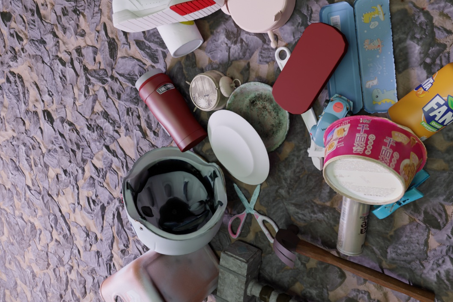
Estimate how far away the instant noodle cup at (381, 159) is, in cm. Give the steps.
Edge pixels: (323, 159), (426, 159)
Physical size ≈ 17.8 cm
Apparent size = 426 - 323 = 103 px
Focal length ≈ 390 px
Depth = focal length × physical size / apparent size = 390 × 17.8 / 103 = 67.4 cm
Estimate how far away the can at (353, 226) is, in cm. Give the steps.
Edge pixels: (356, 201), (348, 255)
Physical size ≈ 10.9 cm
Apparent size = √((356 - 348)² + (255 - 201)²) = 55 px
Depth = focal length × physical size / apparent size = 390 × 10.9 / 55 = 77.3 cm
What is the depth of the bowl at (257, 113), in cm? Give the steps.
Edge pixels: (237, 87), (286, 137)
Physical size ≈ 15.1 cm
Apparent size = √((286 - 237)² + (137 - 87)²) = 70 px
Depth = focal length × physical size / apparent size = 390 × 15.1 / 70 = 84.1 cm
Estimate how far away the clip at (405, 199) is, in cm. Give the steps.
Edge pixels: (375, 216), (429, 175)
Physical size ≈ 12.5 cm
Apparent size = √((429 - 375)² + (216 - 175)²) = 68 px
Depth = focal length × physical size / apparent size = 390 × 12.5 / 68 = 71.7 cm
